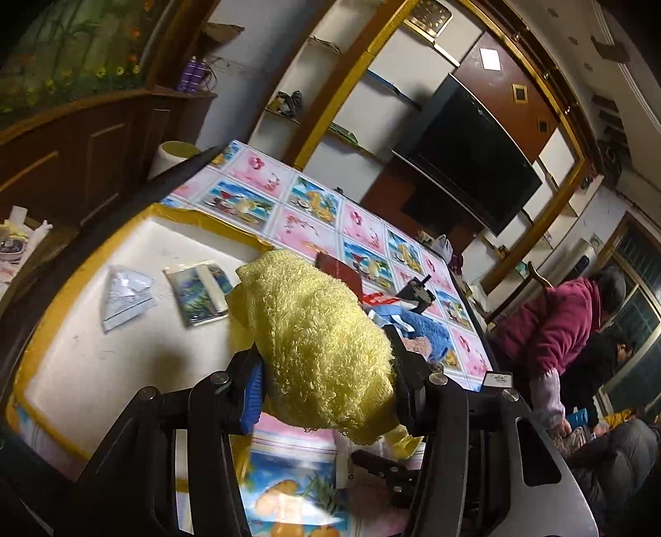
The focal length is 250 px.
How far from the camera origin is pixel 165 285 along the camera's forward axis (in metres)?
0.24

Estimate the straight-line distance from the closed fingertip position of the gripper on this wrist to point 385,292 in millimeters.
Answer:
368

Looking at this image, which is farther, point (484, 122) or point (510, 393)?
point (484, 122)

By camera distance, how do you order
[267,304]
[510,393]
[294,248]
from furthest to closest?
1. [294,248]
2. [267,304]
3. [510,393]

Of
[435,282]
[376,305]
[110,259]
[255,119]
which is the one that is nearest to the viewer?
[110,259]

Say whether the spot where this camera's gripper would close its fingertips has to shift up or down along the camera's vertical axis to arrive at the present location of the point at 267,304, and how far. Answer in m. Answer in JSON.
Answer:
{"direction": "up", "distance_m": 0.022}

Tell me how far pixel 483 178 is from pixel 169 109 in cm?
202.3

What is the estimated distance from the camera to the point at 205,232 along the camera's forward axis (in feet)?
1.00

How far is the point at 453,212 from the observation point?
5.931 ft

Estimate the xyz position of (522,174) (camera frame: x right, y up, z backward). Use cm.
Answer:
(151.1, 74.5, -143.8)

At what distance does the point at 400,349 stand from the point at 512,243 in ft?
8.60

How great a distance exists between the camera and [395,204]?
1773 mm

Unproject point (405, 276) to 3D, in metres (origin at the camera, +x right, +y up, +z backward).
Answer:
(0.184, -0.015, -0.586)

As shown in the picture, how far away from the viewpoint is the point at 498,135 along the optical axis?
1.28 metres

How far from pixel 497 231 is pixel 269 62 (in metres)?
2.13

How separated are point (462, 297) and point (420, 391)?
748 mm

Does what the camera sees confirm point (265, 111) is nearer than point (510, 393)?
No

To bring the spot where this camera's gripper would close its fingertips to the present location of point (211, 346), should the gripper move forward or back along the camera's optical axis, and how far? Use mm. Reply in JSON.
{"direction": "forward", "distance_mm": 90}

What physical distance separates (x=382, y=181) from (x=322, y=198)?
3.958 feet

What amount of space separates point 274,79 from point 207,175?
1.08 m

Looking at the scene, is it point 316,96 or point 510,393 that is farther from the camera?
point 316,96

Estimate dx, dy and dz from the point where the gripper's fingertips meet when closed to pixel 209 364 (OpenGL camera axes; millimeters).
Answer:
(-108, -52, -75)

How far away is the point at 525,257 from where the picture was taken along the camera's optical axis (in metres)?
2.00

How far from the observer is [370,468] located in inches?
6.96

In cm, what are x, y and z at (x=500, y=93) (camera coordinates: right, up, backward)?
(124.9, 127.1, -117.6)

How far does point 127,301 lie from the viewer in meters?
0.18

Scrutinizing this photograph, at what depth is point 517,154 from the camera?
134.7cm
